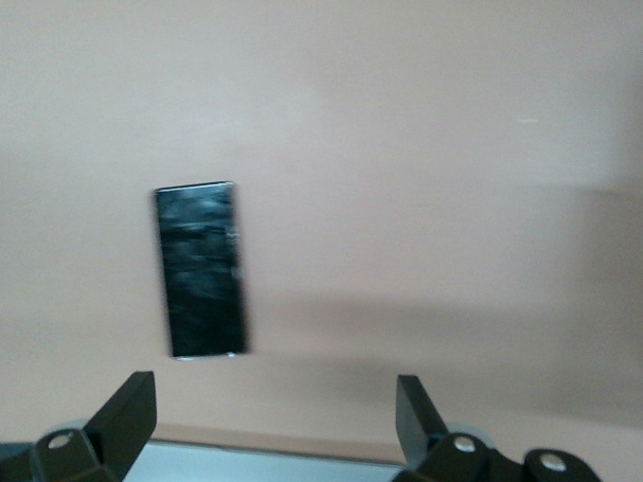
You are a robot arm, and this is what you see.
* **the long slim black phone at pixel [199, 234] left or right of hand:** left
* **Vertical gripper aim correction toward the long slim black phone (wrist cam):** up
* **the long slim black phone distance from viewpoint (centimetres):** 37.7
